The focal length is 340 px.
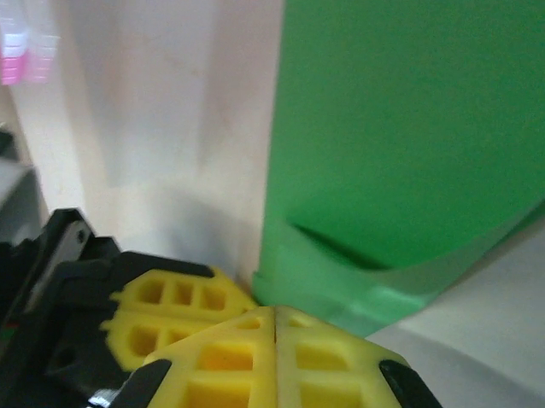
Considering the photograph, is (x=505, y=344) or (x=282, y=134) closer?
(x=505, y=344)

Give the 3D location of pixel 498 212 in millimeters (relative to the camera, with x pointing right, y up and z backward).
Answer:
(45, -2, -66)

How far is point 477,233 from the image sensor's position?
0.231 feet

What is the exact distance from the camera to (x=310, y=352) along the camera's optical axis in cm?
7.2

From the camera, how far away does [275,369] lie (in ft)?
0.202

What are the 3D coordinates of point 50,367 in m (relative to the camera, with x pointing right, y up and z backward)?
(-0.071, -0.052, -0.105)

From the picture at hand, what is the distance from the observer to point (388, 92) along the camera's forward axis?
0.254 feet

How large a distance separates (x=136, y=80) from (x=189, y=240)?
0.293 feet

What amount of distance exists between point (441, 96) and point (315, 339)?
0.057 metres

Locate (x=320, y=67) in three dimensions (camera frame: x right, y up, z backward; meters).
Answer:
(0.013, 0.037, -0.089)

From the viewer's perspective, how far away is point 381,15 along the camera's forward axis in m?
0.074

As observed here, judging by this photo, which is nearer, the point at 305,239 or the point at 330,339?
the point at 330,339

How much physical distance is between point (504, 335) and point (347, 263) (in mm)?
41

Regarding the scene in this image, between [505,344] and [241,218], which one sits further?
[241,218]

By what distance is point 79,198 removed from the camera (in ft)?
1.222

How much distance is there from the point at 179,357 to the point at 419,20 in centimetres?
8.3

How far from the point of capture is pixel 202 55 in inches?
4.99

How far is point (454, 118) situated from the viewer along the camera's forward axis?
0.068m

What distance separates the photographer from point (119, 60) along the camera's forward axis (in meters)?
0.185

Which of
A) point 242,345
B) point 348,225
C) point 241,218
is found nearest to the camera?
point 242,345

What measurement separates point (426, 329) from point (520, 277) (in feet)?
0.094

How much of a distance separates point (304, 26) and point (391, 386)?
0.086 metres

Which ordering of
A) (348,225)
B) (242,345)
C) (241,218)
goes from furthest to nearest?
(241,218) → (348,225) → (242,345)
